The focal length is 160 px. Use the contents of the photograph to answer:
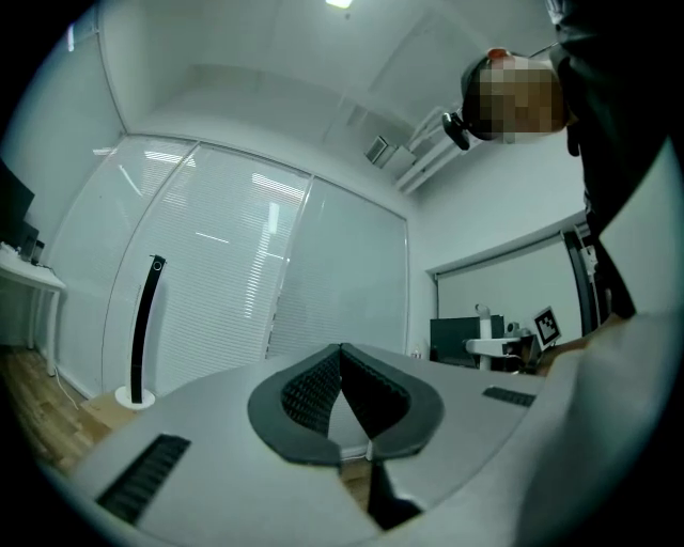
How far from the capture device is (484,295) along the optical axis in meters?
1.10

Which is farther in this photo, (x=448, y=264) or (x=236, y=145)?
(x=448, y=264)

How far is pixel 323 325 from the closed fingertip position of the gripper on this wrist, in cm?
99.5

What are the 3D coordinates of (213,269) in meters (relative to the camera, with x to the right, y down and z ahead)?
(-0.762, -0.009, 0.828)

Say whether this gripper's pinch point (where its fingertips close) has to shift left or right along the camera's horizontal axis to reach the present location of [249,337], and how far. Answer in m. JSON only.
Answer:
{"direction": "left", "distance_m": 0.538}

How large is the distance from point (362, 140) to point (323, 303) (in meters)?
2.14

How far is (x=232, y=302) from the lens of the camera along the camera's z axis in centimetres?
84.3

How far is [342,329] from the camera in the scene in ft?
3.59

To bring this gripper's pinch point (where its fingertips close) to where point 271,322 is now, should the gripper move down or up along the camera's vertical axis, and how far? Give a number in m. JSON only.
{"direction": "down", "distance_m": 0.257}

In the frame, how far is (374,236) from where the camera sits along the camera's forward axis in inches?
56.51

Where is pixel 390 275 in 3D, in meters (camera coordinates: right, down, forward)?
(0.456, 0.034, 1.401)

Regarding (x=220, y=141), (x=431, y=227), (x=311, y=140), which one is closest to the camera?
(x=220, y=141)

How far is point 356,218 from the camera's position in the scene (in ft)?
4.60

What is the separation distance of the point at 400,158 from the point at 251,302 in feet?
6.77

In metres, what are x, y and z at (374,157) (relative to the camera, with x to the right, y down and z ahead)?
(0.414, -1.348, 1.654)

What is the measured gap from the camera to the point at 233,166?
1.01 meters

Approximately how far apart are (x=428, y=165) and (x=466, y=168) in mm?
443

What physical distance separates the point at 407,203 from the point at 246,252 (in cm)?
180.1

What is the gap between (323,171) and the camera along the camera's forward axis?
136.3 centimetres

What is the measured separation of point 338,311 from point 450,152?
185.7 centimetres

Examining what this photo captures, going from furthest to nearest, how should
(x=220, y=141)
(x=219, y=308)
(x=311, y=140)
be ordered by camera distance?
1. (x=311, y=140)
2. (x=220, y=141)
3. (x=219, y=308)

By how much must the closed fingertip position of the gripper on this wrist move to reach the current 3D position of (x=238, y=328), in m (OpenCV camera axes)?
(-0.597, 0.283, 0.716)

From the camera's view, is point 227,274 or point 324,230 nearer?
point 227,274

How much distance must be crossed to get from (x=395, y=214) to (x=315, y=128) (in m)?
1.36

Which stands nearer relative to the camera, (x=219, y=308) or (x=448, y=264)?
(x=219, y=308)

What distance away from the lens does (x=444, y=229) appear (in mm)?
1493

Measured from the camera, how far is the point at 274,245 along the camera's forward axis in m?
1.04
